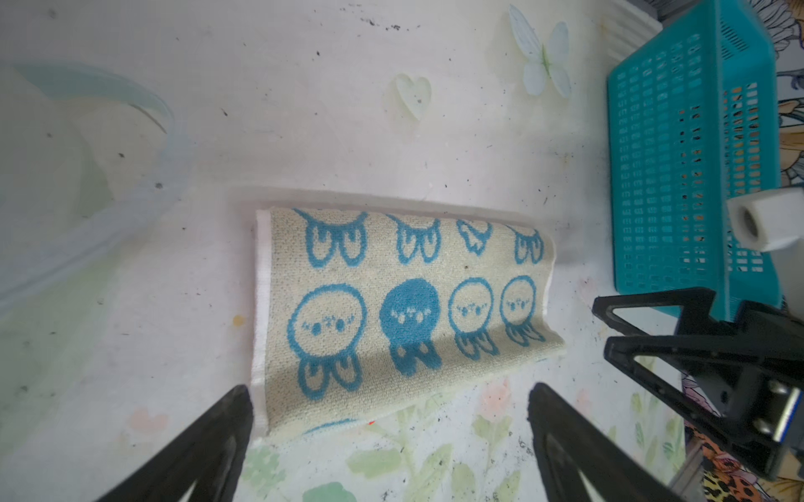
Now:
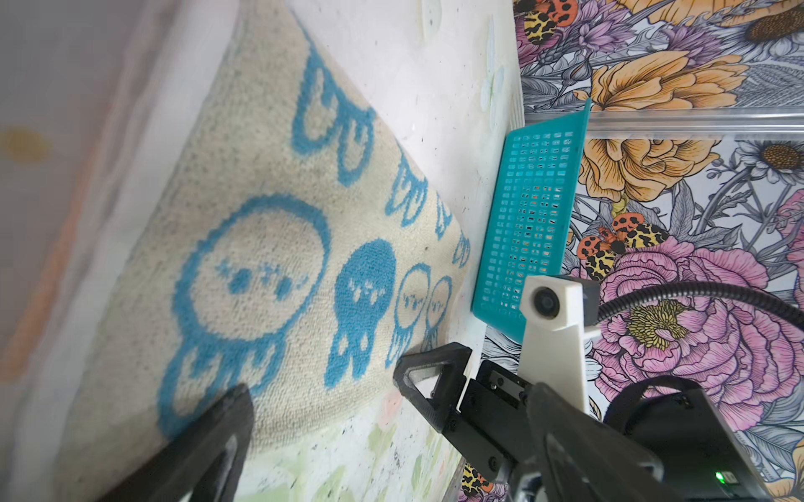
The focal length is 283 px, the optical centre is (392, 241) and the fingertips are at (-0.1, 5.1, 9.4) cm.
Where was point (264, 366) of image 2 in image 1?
[350, 367]
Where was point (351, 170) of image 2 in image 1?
[356, 256]
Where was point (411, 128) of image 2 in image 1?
[429, 187]
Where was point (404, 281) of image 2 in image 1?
[453, 297]
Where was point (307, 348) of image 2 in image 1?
[371, 355]
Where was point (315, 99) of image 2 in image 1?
[315, 243]
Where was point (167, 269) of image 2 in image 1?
[281, 333]
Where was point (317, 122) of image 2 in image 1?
[321, 251]
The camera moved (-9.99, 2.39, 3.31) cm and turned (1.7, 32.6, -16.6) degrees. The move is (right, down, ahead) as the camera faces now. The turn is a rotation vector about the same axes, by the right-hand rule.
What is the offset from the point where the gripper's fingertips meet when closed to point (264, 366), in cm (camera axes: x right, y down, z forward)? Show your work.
Match in image 1: (350, 367)
Lens distortion: small
Corrected for the turn = (350, 367) rotated by (-1.7, -32.6, 16.6) degrees = (88, 373)
Parallax in x = 88 - 264 = -176 px
Pixels from centre = 88 - 392 = -304 px
Depth = (focal length * move right - pixels from centre * move ahead) / parallax = (283 * (-9.99) - (-304) * 3.31) / (-176) = (-2827.17 - (-1006.24)) / (-176) = -1820.93 / (-176) = 10.3 cm
Right of the camera ≈ -4.6 cm
Down from the camera ≈ 4.3 cm
From the fingertips = (right, down, depth) - fingertips = (-4.6, 4.3, 10.3) - (-0.1, 5.1, 9.4) = (-4.5, -0.8, 0.9) cm
Would closing now pinch that exact spot? maybe
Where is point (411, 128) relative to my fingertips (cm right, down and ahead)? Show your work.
Match in image 1: (429, 187)
Lens distortion: small
Corrected for the turn = (429, 187) rotated by (-1.7, -32.6, 16.6) degrees = (277, 181)
Parallax in x = 277 - 411 = -134 px
Pixels from centre = 277 - 392 = -115 px
Depth = (focal length * move right - pixels from centre * move ahead) / parallax = (283 * (-9.99) - (-115) * 3.31) / (-134) = (-2827.17 - (-380.65)) / (-134) = -2446.52 / (-134) = 18.3 cm
Right of the camera ≈ 1.2 cm
Down from the camera ≈ -6.9 cm
From the fingertips = (right, down, depth) - fingertips = (1.2, -6.9, 18.3) - (-0.1, 5.1, 9.4) = (1.3, -12.0, 8.9) cm
Would closing now pinch that exact spot? no
